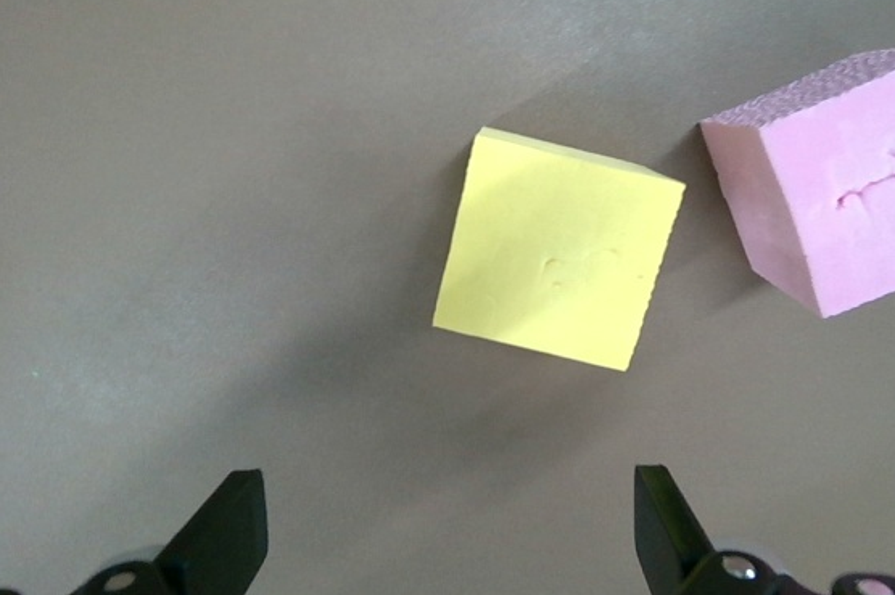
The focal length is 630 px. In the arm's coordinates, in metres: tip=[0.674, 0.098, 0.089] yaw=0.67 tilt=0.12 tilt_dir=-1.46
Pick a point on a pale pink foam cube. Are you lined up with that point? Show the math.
Pale pink foam cube: pixel (862, 177)
Going straight down, the gripper lands at: (477, 349)
Gap right in the picture ≈ 0.115 m
Gap up in the picture ≈ 0.075 m
Picture right, in the arm's axes = (cos(yaw), sin(yaw)) = (cos(0.67), sin(0.67)) = (0.784, 0.621)
Picture up, in the arm's axes = (-sin(yaw), cos(yaw)) = (-0.621, 0.784)
Move = gap right * picture right + gap up * picture up = 0.115 * (0.784, 0.621) + 0.075 * (-0.621, 0.784) = (0.044, 0.130) m
Target = tip + move = (0.674, 0.098) + (0.044, 0.130) = (0.718, 0.228) m
Distance to move = sqrt(0.044^2 + 0.130^2) = 0.137 m
Lined up (within 0.02 m)? 0.137 >= 0.02, so no
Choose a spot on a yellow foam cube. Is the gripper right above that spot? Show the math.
Yellow foam cube: pixel (560, 233)
Going straight down, the gripper lands at: (477, 349)
Gap right in the picture ≈ 0.030 m
Gap up in the picture ≈ 0.059 m
Picture right, in the arm's axes = (cos(yaw), sin(yaw)) = (cos(0.67), sin(0.67)) = (0.784, 0.621)
Picture up, in the arm's axes = (-sin(yaw), cos(yaw)) = (-0.621, 0.784)
Move = gap right * picture right + gap up * picture up = 0.030 * (0.784, 0.621) + 0.059 * (-0.621, 0.784) = (-0.013, 0.065) m
Target = tip + move = (0.674, 0.098) + (-0.013, 0.065) = (0.661, 0.163) m
Distance to move = sqrt((-0.013)^2 + 0.065^2) = 0.066 m
Lined up (within 0.02 m)? 0.066 >= 0.02, so no
